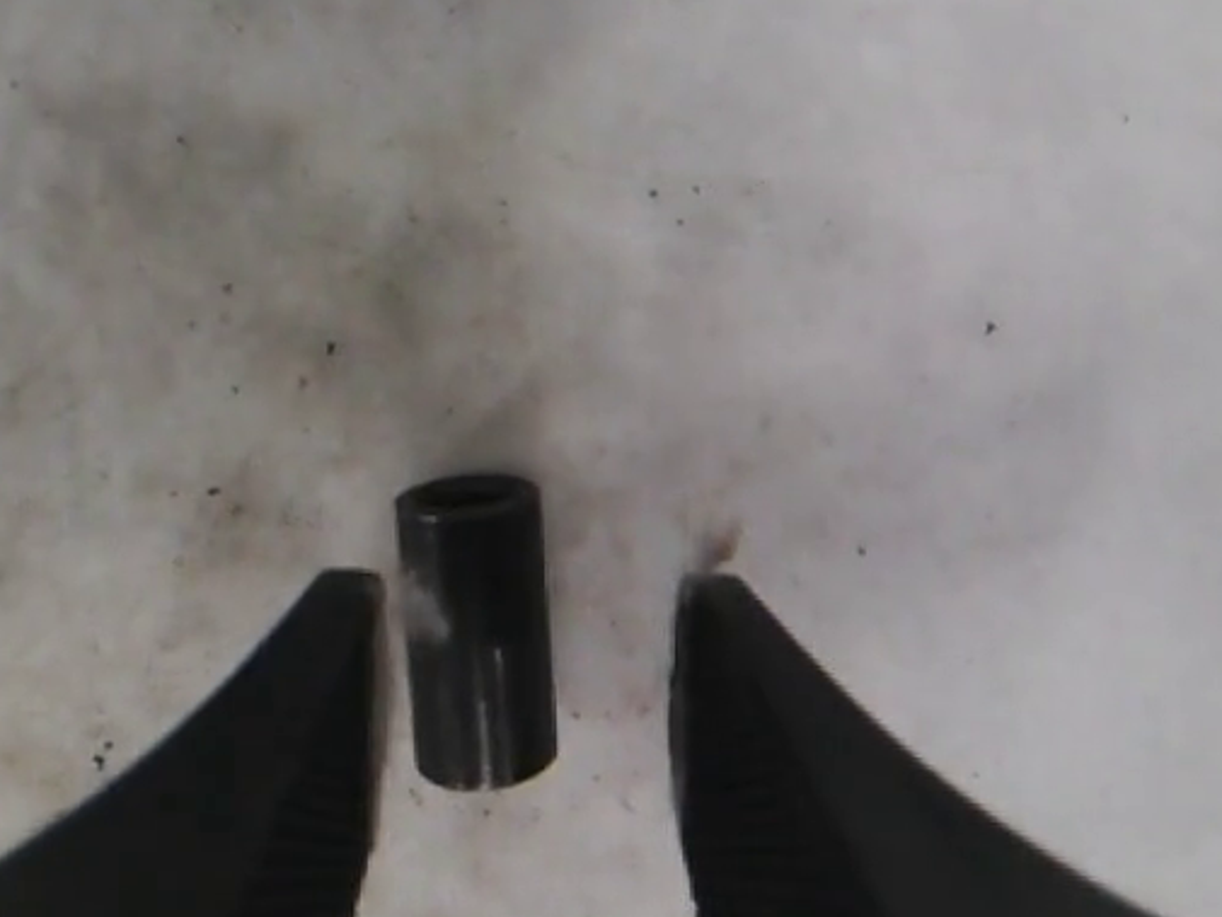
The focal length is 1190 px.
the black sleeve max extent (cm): 3.7
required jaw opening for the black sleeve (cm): 1.7
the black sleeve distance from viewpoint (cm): 14.3
